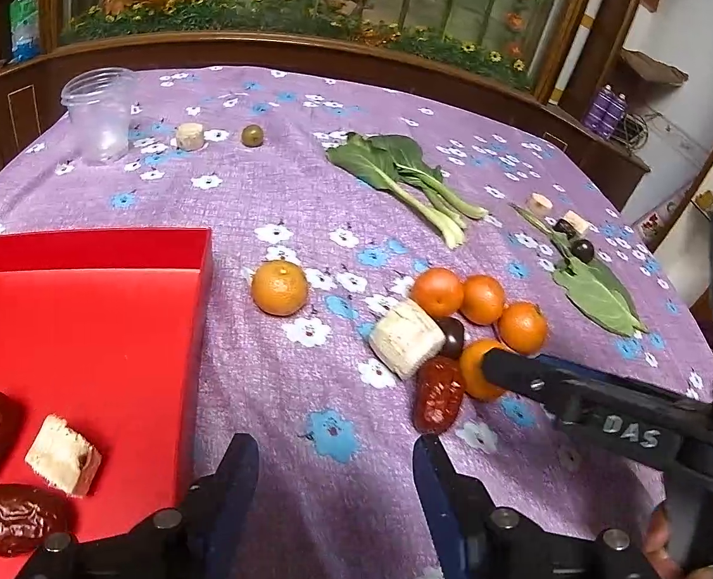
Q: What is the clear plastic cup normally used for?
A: Holding drinks or food
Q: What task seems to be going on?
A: Food items on a table seem to be getting picked up and sorted into a red tray.
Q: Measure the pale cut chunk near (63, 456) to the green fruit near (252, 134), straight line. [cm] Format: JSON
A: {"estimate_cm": 34.1}
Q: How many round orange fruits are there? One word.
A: Five
